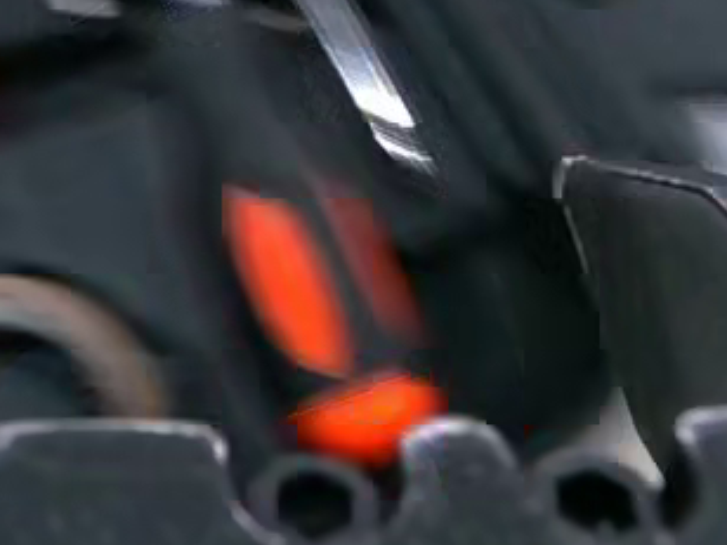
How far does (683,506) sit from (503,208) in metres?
0.106

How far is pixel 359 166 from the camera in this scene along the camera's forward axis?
156 millimetres

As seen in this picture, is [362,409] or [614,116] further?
[614,116]

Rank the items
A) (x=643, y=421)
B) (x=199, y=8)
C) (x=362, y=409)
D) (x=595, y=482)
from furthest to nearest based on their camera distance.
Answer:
(x=199, y=8)
(x=362, y=409)
(x=643, y=421)
(x=595, y=482)

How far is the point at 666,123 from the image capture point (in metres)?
0.167

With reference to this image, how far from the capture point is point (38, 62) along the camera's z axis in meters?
0.151

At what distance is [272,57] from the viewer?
0.509ft

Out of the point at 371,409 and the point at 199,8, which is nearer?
the point at 371,409

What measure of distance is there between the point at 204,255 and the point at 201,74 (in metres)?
0.032

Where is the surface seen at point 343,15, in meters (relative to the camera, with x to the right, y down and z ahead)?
(-0.003, -0.047, 0.166)

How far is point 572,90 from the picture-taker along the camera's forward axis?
16.3cm

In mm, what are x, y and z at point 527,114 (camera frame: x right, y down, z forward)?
(27, -27, 162)

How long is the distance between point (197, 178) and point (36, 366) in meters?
0.038

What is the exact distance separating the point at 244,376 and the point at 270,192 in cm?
2.8

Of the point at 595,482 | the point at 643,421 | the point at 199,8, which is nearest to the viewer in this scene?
the point at 595,482

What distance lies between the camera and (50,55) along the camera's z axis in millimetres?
151

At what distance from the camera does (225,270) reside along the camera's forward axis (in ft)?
0.449

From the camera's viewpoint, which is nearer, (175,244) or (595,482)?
(595,482)

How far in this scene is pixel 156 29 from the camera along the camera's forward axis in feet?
0.502

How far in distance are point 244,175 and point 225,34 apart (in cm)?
2.8

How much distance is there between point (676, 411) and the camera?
0.087 meters

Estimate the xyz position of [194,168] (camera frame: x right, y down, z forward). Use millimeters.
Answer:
(-26, -16, 142)
